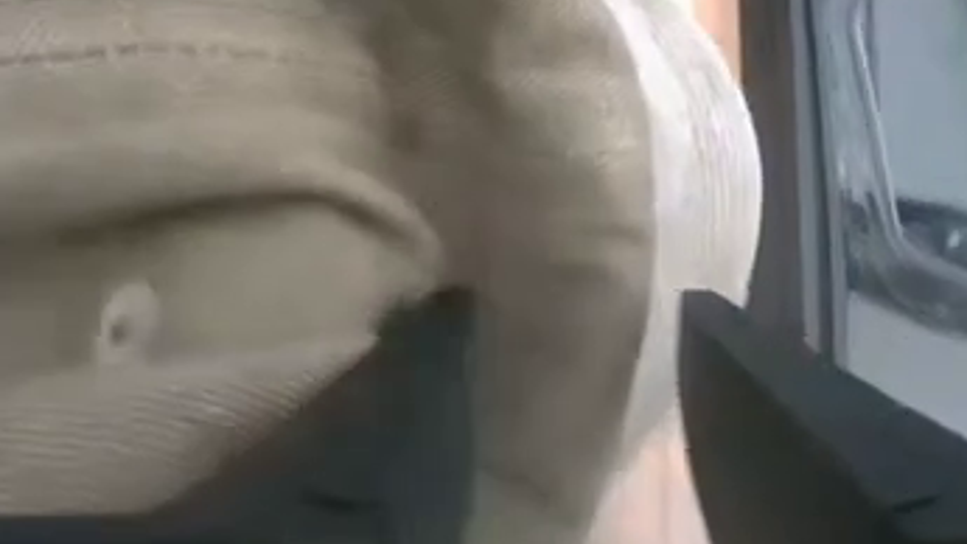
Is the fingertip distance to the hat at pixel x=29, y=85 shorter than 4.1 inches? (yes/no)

yes

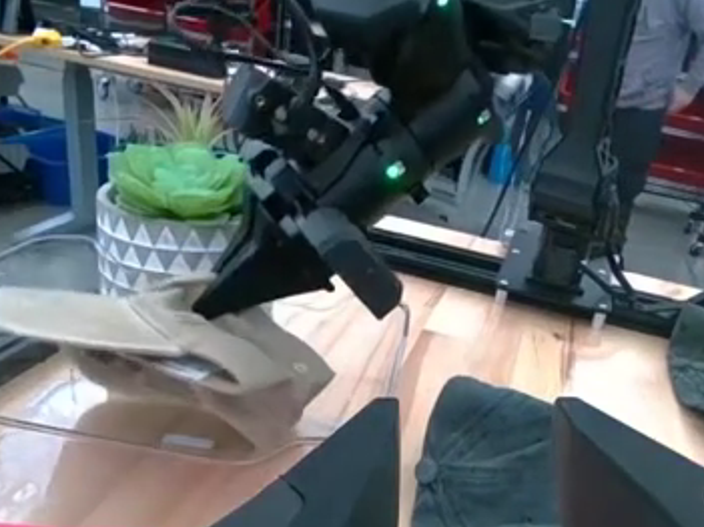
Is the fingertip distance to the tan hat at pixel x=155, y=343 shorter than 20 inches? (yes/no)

yes

